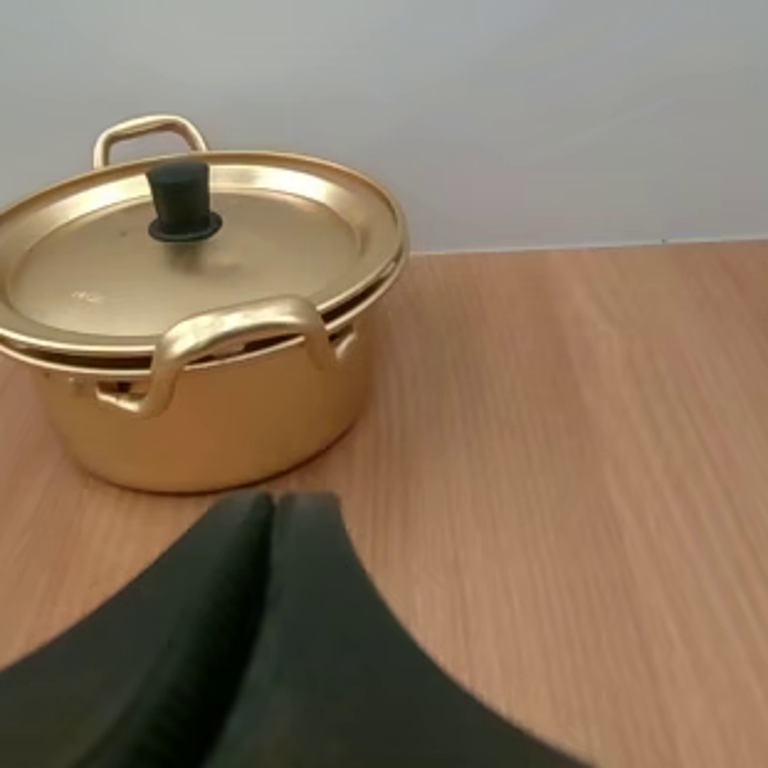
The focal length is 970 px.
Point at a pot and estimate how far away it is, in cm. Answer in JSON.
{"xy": [206, 403], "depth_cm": 31.8}
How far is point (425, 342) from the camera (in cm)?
43.2
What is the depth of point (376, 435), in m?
0.375
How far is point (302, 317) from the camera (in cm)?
29.8
